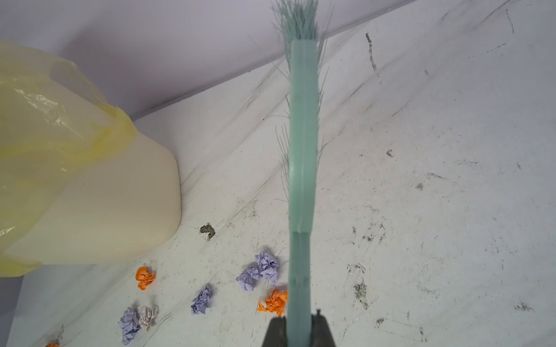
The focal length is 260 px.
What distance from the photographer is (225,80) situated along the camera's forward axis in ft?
1.791

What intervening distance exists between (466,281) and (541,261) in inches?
2.77

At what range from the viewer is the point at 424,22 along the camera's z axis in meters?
0.375

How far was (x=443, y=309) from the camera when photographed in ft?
0.861

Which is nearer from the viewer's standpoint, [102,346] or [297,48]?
[297,48]

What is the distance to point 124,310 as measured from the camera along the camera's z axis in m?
0.462

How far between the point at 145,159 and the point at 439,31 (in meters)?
0.474

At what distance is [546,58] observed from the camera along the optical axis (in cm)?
29.0

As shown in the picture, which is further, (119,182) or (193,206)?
(193,206)

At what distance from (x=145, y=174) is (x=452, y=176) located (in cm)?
42.9

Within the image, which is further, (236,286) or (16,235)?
(236,286)

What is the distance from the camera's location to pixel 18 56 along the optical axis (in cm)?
31.0

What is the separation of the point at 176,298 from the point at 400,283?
0.336 metres

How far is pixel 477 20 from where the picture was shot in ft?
1.118

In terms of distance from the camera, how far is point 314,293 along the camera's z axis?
32.8 cm

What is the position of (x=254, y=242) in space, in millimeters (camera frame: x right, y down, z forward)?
(-34, 97, 390)

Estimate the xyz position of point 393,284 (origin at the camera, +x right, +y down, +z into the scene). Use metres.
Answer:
(0.134, 0.121, 0.291)

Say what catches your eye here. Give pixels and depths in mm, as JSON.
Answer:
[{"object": "green brush", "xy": [302, 137], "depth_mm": 89}]
